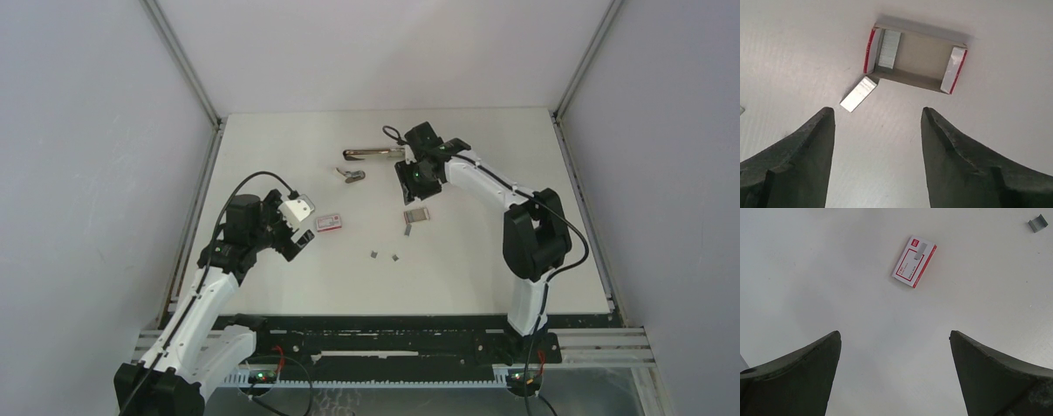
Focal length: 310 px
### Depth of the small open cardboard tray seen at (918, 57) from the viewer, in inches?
About 9.0 inches

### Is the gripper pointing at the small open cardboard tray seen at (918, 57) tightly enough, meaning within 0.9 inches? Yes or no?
No

